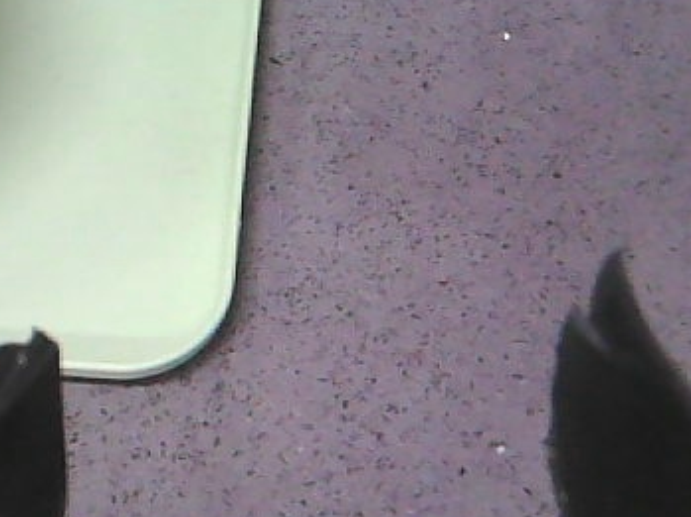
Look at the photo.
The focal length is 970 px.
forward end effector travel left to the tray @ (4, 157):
0.245 meters.
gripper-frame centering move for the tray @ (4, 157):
Left by 0.109 meters, down by 0.065 meters.
